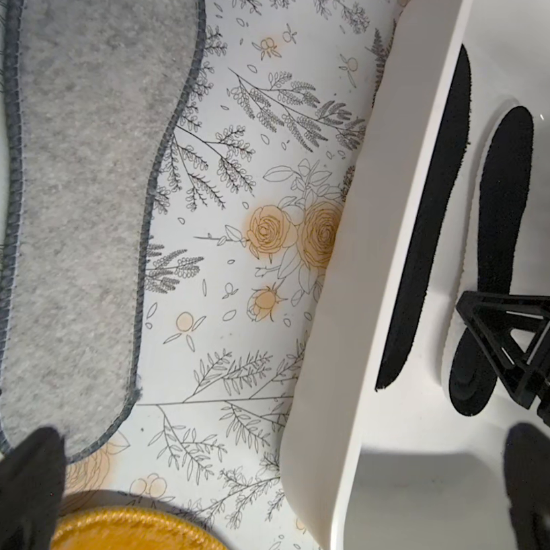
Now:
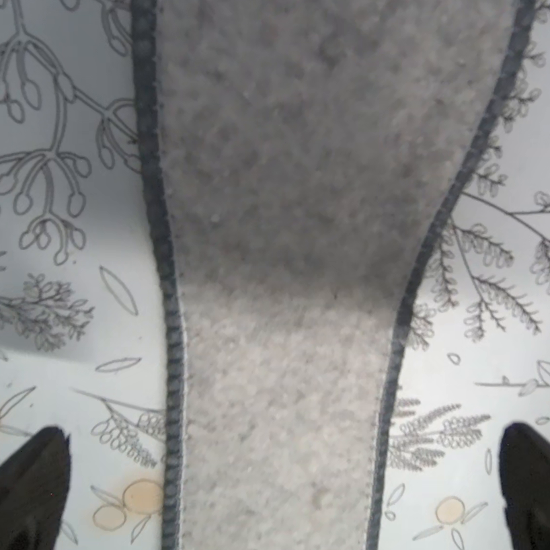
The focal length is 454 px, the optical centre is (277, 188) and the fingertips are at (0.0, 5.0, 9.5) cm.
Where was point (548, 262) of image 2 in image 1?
[225, 170]
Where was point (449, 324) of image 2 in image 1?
[178, 199]
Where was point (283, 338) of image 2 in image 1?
[84, 188]
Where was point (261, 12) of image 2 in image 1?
[79, 19]
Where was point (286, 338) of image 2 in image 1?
[86, 188]
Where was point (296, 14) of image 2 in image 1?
[96, 23]
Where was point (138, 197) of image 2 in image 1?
out of view
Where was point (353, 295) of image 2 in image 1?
[124, 167]
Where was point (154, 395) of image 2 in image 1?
out of view
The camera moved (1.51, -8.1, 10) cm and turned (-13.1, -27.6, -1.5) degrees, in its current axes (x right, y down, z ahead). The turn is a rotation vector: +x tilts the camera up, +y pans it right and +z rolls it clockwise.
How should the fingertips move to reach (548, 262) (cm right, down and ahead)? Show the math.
In image 1: (225, 170)
Lens distortion: small
Without the rotation = (225, 170) rotated by (13.1, 27.6, 1.5) degrees = (457, 58)
Parallax in y = 58 - 262 = -204 px
Pixels from centre = 58 - 188 = -130 px
Depth = (focal length * move down - pixels from centre * move ahead) / parallax = (454 * (-8.1) - (-130) * 10) / (-204) = (-3677.4 - (-1300)) / (-204) = -2377.4 / (-204) = 11.7 cm
Right of the camera = (x - centre x) * depth / focal length = (548 - 277) * 11.7 / 454 = 7.0 cm
Down from the camera = (y - centre y) * depth / focal length = (262 - 188) * 11.7 / 454 = 1.9 cm
From the fingertips = (right, down, depth) - fingertips = (7.0, 1.9, 11.7) - (0.0, 5.0, 9.5) = (7.0, -3.1, 2.2) cm
Between the fingers? no
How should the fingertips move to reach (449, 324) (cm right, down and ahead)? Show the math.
In image 1: (178, 199)
Lens distortion: small
Without the rotation = (178, 199) rotated by (13.1, 27.6, 1.5) degrees = (404, 92)
Parallax in y = 92 - 324 = -232 px
Pixels from centre = 92 - 188 = -96 px
Depth = (focal length * move down - pixels from centre * move ahead) / parallax = (454 * (-8.1) - (-96) * 10) / (-232) = (-3677.4 - (-960)) / (-232) = -2717.4 / (-232) = 11.7 cm
Right of the camera: about 4.4 cm
Down from the camera: about 3.3 cm
From the fingertips = (right, down, depth) - fingertips = (4.4, 3.3, 11.7) - (0.0, 5.0, 9.5) = (4.4, -1.7, 2.2) cm
Between the fingers? no
